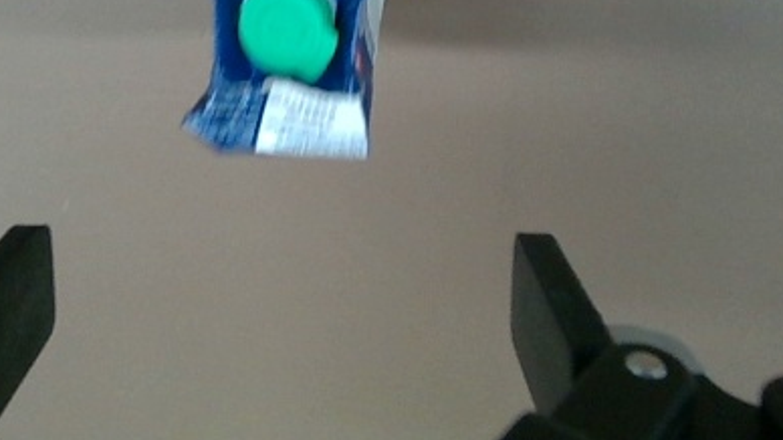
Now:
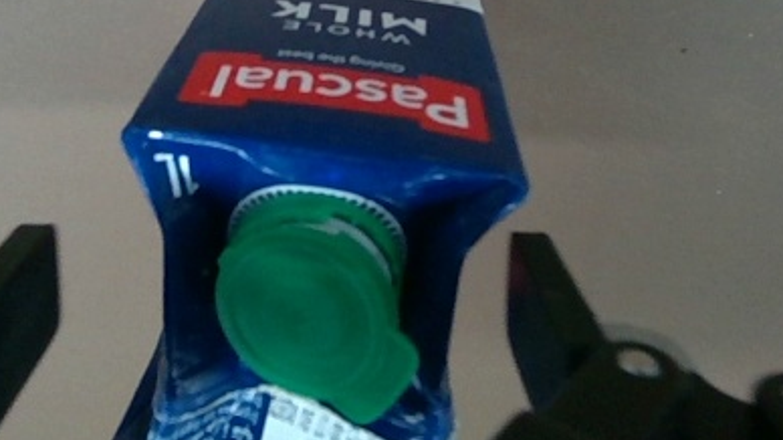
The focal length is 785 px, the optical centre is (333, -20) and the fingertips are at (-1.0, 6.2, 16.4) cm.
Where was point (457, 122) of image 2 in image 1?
out of view
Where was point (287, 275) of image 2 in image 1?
[274, 8]
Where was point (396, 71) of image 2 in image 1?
out of view
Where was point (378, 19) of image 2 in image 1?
out of view
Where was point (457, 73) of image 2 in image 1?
out of view
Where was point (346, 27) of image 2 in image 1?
out of view
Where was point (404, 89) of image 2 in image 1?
out of view
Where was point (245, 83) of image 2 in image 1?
out of view
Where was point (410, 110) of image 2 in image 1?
out of view
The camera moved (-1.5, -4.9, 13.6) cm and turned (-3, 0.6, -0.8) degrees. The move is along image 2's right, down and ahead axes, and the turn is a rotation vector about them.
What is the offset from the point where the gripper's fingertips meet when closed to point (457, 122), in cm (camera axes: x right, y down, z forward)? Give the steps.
In image 1: out of view, so can't triangulate
Depth by eye: about 14.7 cm
Right of the camera = (x - centre x) * depth / focal length = (457 - 333) * 14.7 / 785 = 2.3 cm
Down from the camera = (y - centre y) * depth / focal length = (122 - (-20)) * 14.7 / 785 = 2.7 cm
From the fingertips = (right, down, depth) - fingertips = (2.3, 2.7, 14.7) - (-1.0, 6.2, 16.4) = (3.3, -3.5, -1.7) cm
Is that point where the fingertips would close? no
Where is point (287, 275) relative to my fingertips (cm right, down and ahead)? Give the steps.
In image 1: (274, 8)
Lens distortion: small
With the camera's turn undone = (274, 8) rotated by (3, -0.6, 0.8) degrees = (266, -34)
Disparity in y = -34 - 275 = -309 px
Pixels from centre = -34 - (-20) = -14 px
Depth = (focal length * move down - pixels from centre * move ahead) / disparity = (785 * (-4.9) - (-14) * 13.6) / (-309) = (-3846.5 - (-190.4)) / (-309) = -3656.1 / (-309) = 11.8 cm
Right of the camera = (x - centre x) * depth / focal length = (287 - 333) * 11.8 / 785 = -0.7 cm
Down from the camera = (y - centre y) * depth / focal length = (275 - (-20)) * 11.8 / 785 = 4.4 cm
From the fingertips = (right, down, depth) - fingertips = (-0.7, 4.4, 11.8) - (-1.0, 6.2, 16.4) = (0.3, -1.8, -4.6) cm
Is that point where the fingertips would close? no
